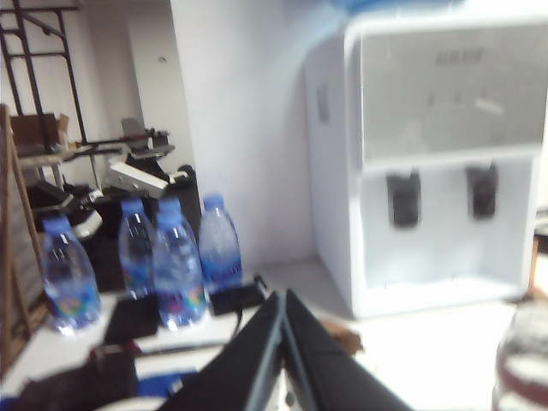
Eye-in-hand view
- farther from camera: the dispenser seen at 437,170 or the surface at 523,41?
A) the dispenser seen at 437,170
B) the surface at 523,41
- A)
- Between the surface at 497,282 and the bottle seen at 523,359, which is at greater depth?
A) the bottle seen at 523,359
B) the surface at 497,282
- B)
- Can you tell how far the surface at 365,234 is from the camera?
A) 52.7 centimetres
B) 26.5 centimetres
- A)
